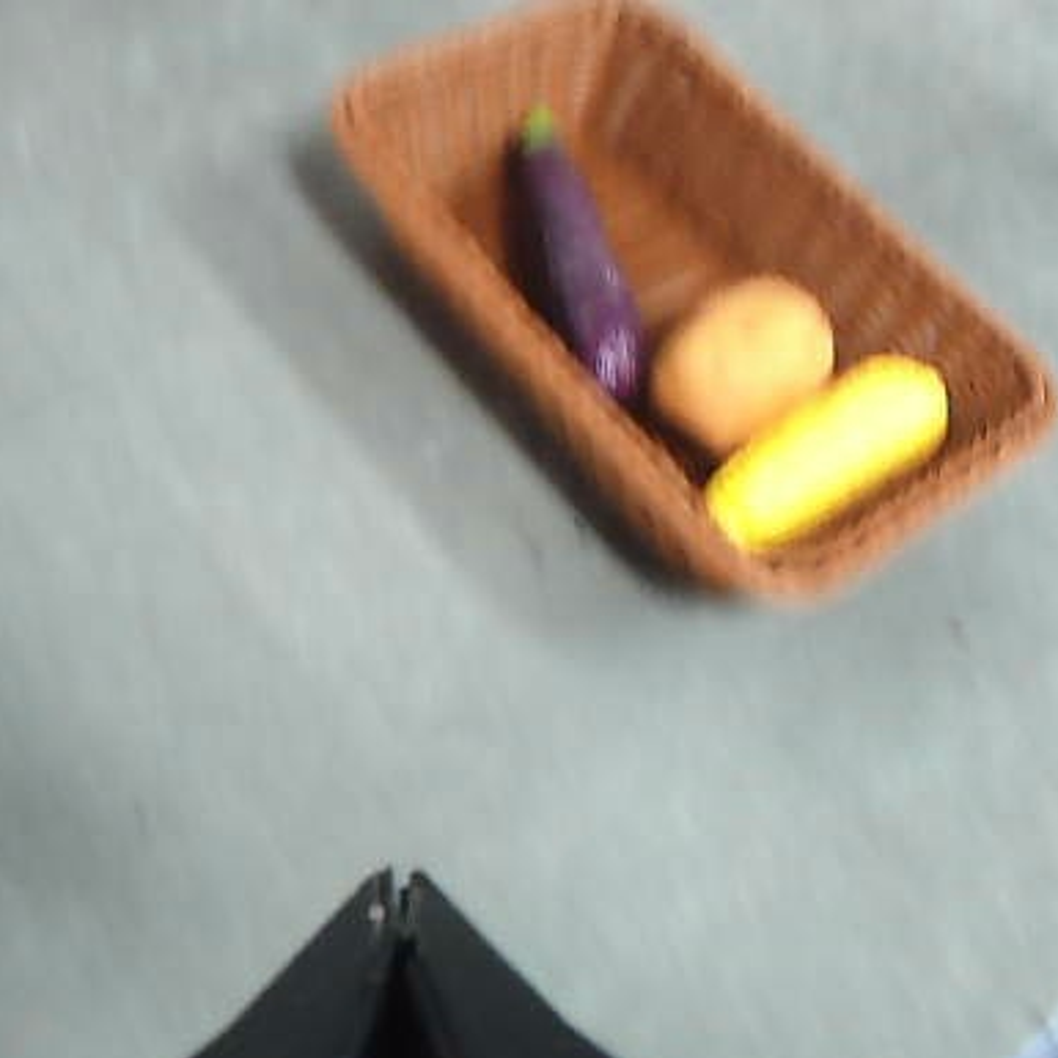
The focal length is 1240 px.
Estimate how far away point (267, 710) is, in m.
0.461
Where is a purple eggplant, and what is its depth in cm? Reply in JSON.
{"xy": [586, 300], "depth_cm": 52.0}
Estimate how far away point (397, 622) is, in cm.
48.8
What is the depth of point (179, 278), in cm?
55.7
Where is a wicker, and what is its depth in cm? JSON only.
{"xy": [710, 185], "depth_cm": 60.0}
